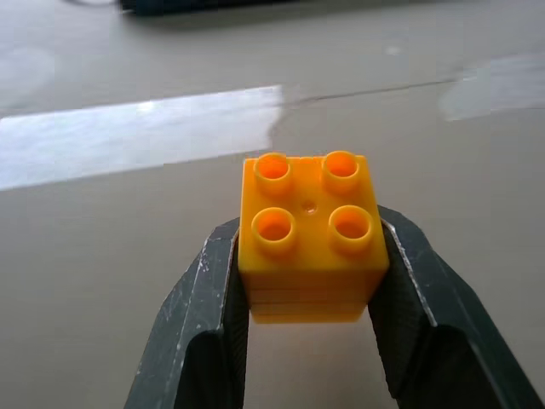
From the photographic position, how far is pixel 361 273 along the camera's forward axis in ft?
0.231

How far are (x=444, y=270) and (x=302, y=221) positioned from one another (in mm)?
30

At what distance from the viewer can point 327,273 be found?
0.230ft

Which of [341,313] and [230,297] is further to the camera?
[341,313]

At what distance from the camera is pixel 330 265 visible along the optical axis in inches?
2.74

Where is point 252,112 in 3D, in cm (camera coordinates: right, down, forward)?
(-1.2, -5.7, 20.4)

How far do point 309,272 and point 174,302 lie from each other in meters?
0.027

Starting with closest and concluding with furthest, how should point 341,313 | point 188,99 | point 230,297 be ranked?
point 230,297 → point 341,313 → point 188,99

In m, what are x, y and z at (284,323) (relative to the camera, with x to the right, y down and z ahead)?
(0.003, 0.031, 0.088)

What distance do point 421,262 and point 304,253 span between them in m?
0.023

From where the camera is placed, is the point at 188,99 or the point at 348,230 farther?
the point at 188,99

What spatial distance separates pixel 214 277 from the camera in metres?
0.067

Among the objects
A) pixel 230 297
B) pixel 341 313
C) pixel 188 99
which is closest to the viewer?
pixel 230 297

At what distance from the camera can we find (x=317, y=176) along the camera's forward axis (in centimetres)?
8.4

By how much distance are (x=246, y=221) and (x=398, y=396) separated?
0.161 ft

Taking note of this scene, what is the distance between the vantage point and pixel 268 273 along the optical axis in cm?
7.0

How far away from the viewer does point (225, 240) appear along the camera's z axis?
0.252 feet

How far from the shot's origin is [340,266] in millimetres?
69

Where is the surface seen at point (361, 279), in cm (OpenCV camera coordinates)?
(1.9, 1.6, 7.3)

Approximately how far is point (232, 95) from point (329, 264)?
0.172m

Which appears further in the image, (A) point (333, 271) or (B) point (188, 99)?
(B) point (188, 99)

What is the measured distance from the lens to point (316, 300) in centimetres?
8.2
